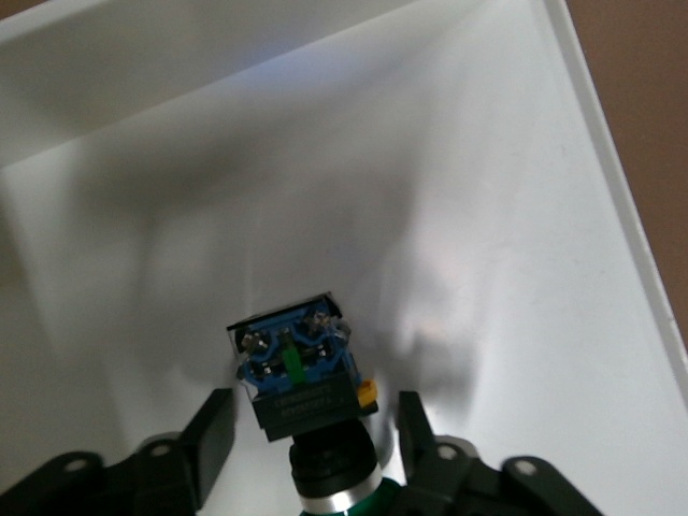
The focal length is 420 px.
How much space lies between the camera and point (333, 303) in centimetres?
14.5

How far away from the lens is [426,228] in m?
0.156

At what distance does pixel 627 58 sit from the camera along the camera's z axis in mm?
163

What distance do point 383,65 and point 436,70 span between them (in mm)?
20

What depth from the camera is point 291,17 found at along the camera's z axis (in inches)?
5.34

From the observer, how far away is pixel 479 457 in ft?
0.496

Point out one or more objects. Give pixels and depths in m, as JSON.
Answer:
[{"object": "button", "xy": [314, 409], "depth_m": 0.132}, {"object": "drawer floor", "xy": [452, 215], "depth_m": 0.155}]

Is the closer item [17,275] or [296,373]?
[296,373]

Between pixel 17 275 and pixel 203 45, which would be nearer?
pixel 203 45

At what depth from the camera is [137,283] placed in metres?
0.160

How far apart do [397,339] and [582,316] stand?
0.226ft

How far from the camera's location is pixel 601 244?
0.153m

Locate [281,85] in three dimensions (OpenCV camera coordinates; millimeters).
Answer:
(-25, -66, 156)

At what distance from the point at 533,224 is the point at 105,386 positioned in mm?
175

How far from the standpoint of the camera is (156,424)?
161 mm

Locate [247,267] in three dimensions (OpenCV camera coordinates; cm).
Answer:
(-3.8, 0.3, 15.8)

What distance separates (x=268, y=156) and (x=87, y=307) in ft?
0.301
